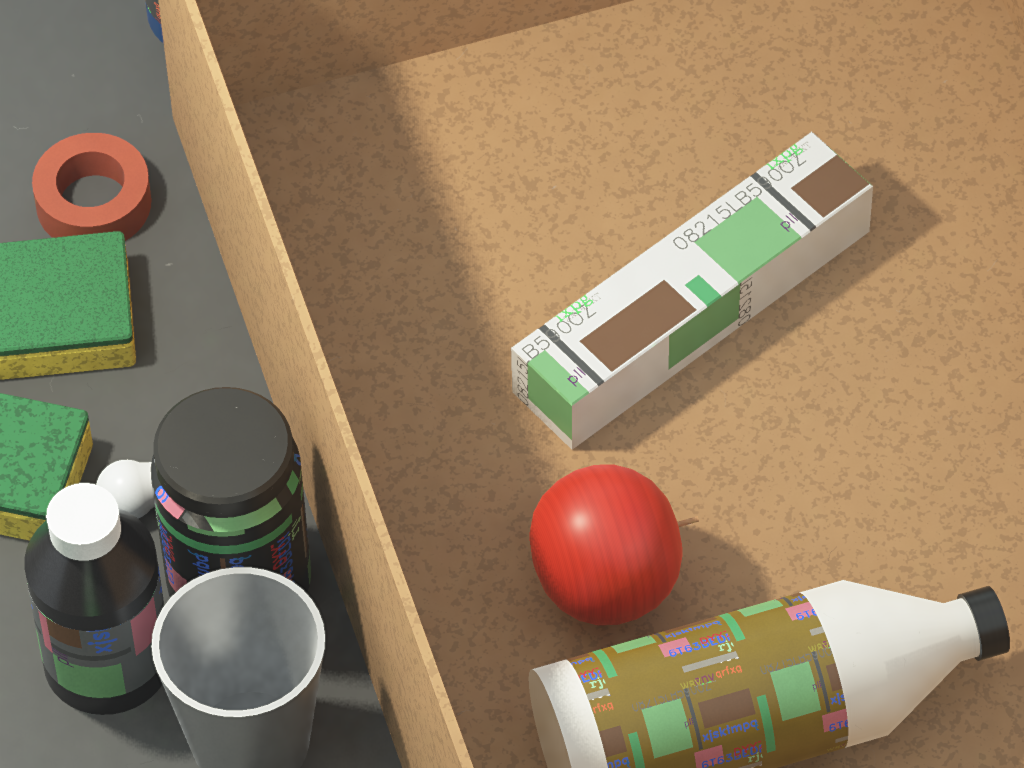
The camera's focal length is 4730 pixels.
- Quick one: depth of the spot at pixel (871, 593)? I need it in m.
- About 2.01 m.
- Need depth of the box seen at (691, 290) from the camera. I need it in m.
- About 2.13 m.
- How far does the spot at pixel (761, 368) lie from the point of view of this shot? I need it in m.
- About 2.15 m.
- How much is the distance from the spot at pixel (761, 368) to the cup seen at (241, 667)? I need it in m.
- About 0.28 m.
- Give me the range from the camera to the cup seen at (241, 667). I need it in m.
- About 2.04 m.
